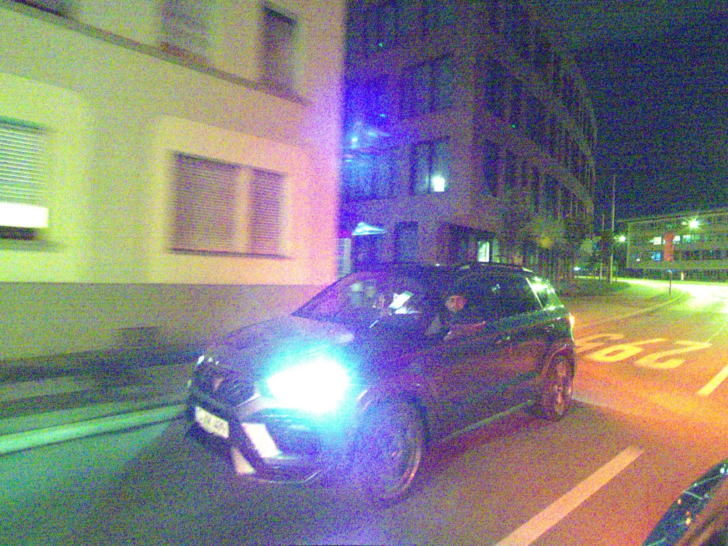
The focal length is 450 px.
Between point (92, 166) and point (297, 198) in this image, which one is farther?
point (297, 198)

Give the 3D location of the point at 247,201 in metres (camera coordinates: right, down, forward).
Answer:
(-2.23, -1.32, 8.52)

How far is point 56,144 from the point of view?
619 cm

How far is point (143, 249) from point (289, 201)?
302cm

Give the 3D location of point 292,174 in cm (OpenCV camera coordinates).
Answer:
(-146, -192, 907)

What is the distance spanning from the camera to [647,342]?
9.98 metres

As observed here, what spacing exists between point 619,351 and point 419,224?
16053 millimetres

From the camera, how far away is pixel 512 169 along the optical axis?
2632 centimetres

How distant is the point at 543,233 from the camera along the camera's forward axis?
30729 millimetres

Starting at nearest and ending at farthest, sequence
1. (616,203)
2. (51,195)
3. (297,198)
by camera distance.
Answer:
(51,195)
(297,198)
(616,203)

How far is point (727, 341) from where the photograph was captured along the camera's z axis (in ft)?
34.6

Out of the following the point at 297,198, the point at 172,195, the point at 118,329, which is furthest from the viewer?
the point at 297,198

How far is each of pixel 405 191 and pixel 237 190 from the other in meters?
17.6

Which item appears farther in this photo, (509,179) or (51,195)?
(509,179)

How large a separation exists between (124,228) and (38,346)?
2016mm

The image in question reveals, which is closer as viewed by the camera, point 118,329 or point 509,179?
point 118,329

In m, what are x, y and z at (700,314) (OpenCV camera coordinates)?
(11.81, 1.39, 16.73)

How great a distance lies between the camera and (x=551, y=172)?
3188 centimetres

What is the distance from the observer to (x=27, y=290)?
5.94 metres

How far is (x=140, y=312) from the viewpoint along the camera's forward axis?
699 centimetres

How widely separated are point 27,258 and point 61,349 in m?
1.33

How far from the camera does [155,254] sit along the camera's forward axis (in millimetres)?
7228

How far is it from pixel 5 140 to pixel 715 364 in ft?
37.0
